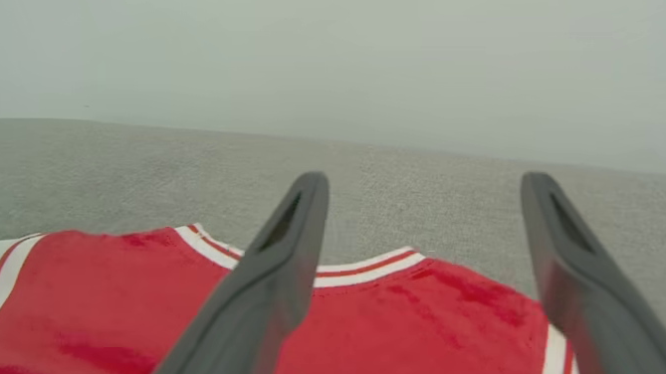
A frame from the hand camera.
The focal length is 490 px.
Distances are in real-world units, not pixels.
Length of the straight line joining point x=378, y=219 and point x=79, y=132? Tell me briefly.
Close to 376mm.
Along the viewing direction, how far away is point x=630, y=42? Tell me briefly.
About 478mm from the camera.
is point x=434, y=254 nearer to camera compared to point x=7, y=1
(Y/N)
Y.
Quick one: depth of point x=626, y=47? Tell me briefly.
That's 482mm.
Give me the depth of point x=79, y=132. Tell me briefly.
555mm from the camera.
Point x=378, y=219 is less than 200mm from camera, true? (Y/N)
N.
